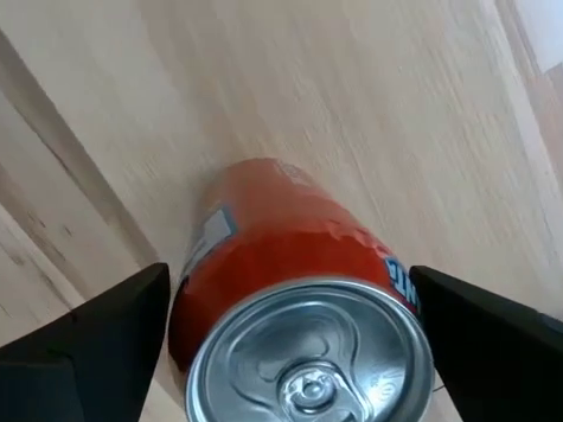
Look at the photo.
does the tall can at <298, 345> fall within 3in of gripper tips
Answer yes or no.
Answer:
Yes
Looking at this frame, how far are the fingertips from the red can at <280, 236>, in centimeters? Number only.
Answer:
2.8
